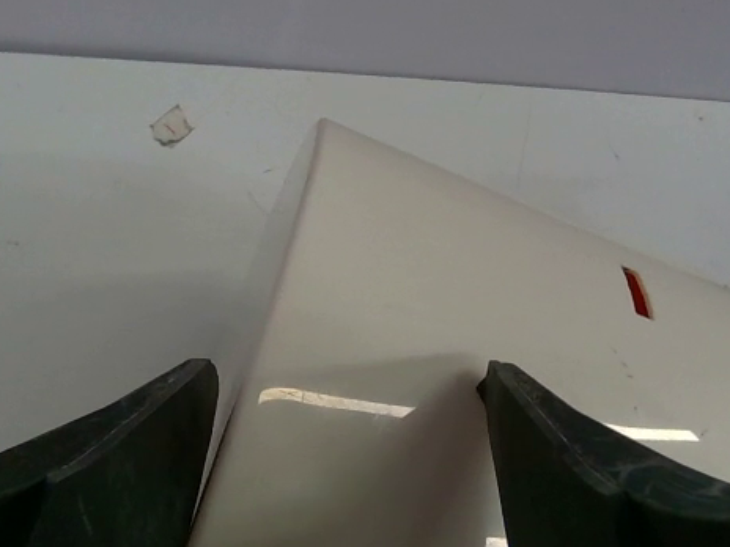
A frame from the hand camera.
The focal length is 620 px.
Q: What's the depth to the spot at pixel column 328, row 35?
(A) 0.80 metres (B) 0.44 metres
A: B
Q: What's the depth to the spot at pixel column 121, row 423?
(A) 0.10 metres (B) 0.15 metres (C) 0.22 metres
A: A
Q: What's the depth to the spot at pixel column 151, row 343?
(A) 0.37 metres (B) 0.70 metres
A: A
